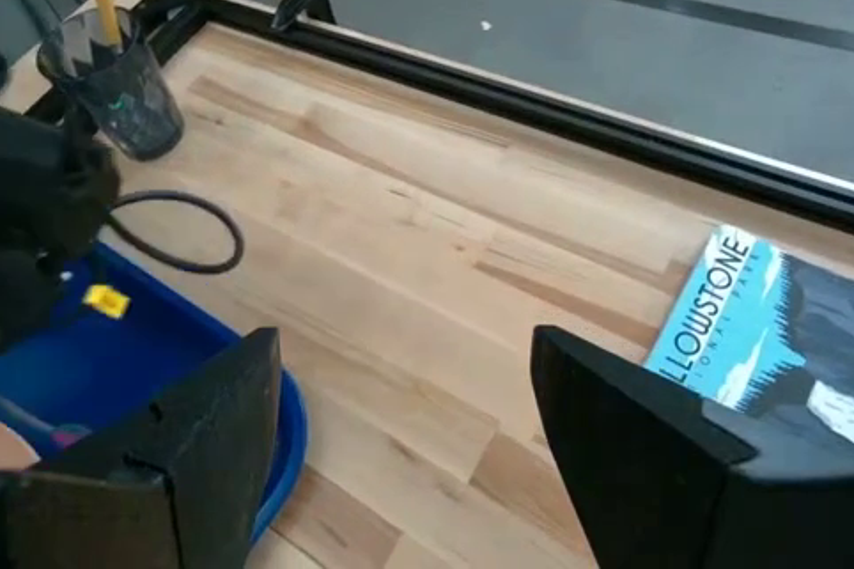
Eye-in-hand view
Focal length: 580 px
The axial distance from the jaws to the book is 0.219 metres.
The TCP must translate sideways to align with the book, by 0.255 metres right.
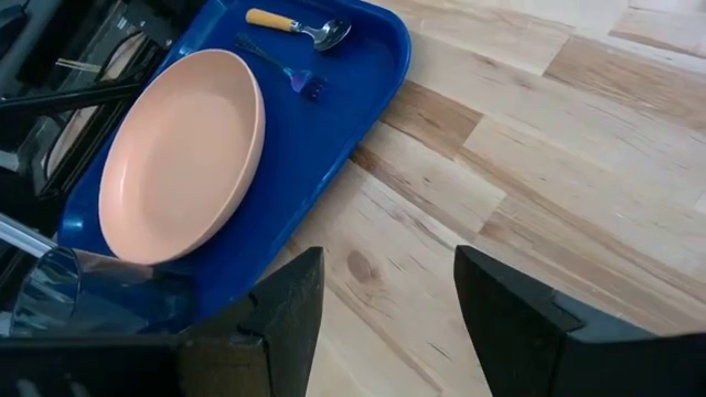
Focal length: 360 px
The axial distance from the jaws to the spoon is 0.312 metres.
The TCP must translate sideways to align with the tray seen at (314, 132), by 0.056 metres left.
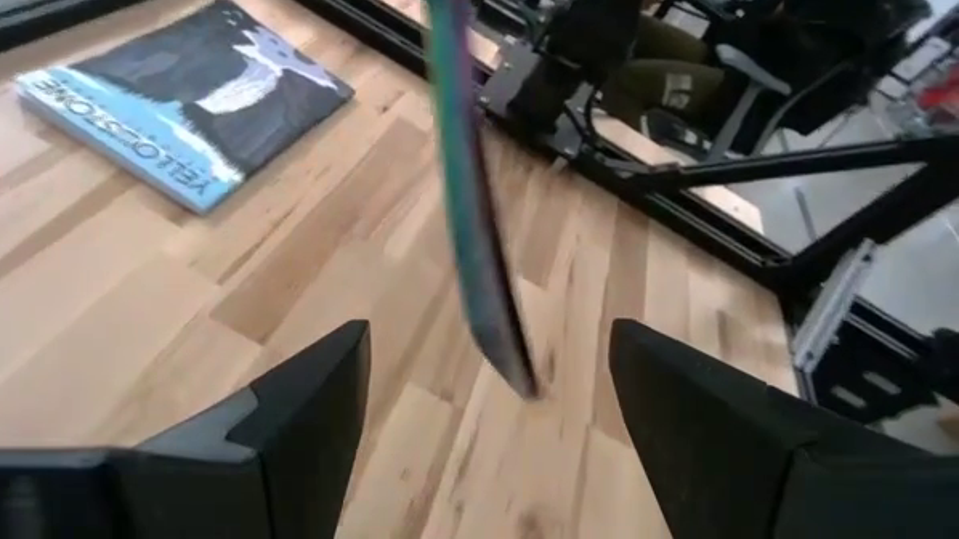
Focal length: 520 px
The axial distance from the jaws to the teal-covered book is 0.327 metres.
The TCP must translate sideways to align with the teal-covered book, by 0.213 metres left.
